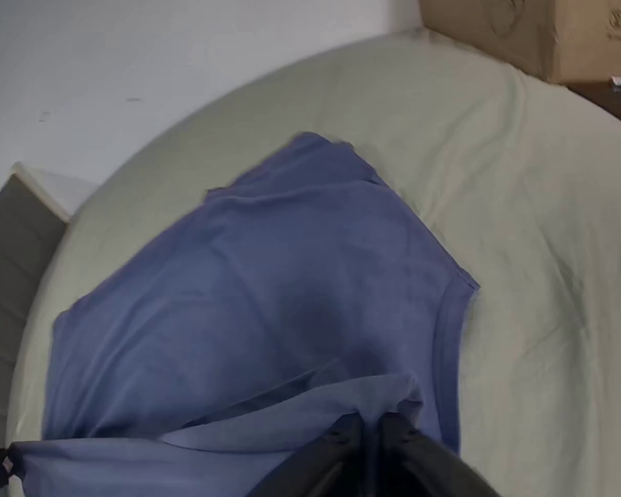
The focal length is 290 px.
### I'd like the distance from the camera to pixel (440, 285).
It's 190 mm away.

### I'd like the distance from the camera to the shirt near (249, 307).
It's 248 mm away.

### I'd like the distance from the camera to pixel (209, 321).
It's 261 mm away.

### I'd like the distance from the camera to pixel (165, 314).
It's 295 mm away.

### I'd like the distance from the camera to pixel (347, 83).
It's 507 mm away.

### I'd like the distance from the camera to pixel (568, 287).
It's 150 mm away.

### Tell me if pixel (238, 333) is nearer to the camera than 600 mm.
Yes.

